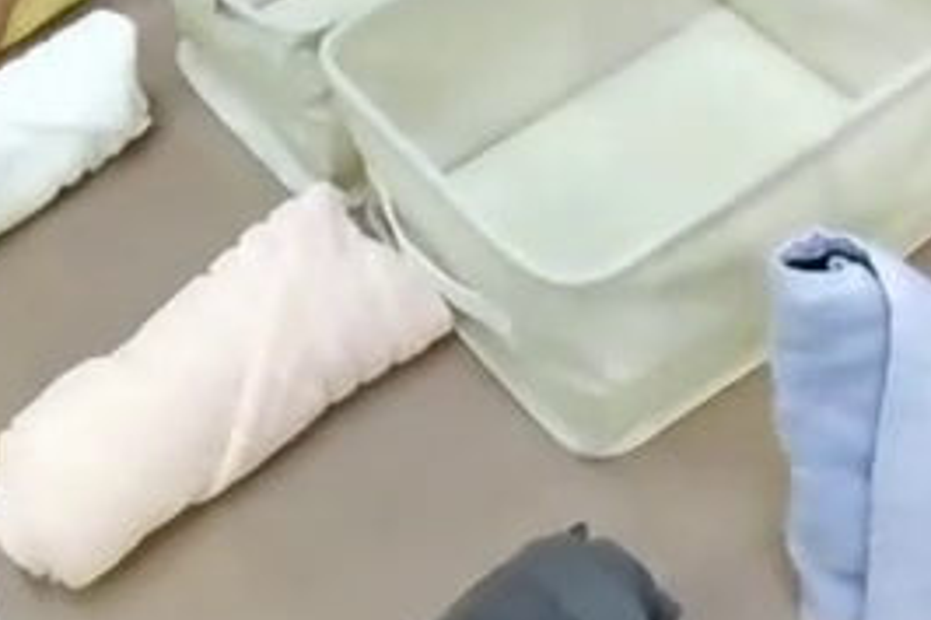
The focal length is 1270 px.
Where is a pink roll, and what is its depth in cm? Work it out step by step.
Location: (306, 313)
Edges: (150, 321), (253, 467)
Apparent size = sqrt((253 - 150)**2 + (467 - 321)**2) = 179 px
Real size ~ 8.6 cm
Depth = focal length * real size / apparent size = 1270 * 8.6 / 179 = 61.0 cm
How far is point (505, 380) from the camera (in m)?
0.616
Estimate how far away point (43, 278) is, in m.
0.760
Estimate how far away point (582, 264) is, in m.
0.652
